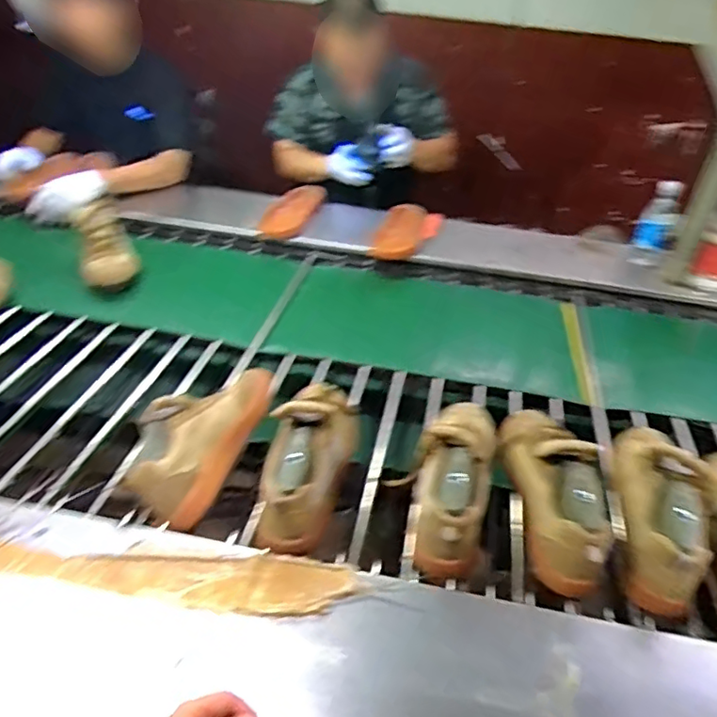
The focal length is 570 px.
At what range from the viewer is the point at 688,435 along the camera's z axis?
0.968 meters

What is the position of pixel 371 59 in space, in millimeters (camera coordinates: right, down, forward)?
(32, -731, 1339)

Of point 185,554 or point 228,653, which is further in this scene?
point 185,554

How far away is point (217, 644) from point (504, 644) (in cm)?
30.4

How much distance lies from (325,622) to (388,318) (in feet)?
2.550

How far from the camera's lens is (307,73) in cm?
158.0

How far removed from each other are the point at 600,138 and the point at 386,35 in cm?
129.2

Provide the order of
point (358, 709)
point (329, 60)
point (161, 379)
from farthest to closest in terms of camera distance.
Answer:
point (329, 60)
point (161, 379)
point (358, 709)

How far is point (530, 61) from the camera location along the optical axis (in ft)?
6.581

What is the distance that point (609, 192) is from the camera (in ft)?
7.472

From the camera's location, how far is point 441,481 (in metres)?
0.745

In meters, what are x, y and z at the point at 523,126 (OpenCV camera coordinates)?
(0.661, -0.929, 2.183)

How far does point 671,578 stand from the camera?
0.696 metres

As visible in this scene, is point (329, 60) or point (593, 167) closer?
point (329, 60)

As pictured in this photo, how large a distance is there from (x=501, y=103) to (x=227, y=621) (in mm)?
2055

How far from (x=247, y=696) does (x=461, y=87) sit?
6.587 feet

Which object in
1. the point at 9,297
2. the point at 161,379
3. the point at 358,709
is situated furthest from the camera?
the point at 9,297

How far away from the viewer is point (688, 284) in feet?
4.173

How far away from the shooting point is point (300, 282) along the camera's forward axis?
1.258 m

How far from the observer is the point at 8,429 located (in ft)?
3.145

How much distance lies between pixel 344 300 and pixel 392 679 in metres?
0.794

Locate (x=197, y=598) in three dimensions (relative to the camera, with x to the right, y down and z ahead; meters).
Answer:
(-0.179, 0.266, 0.676)

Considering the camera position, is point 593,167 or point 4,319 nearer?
point 4,319
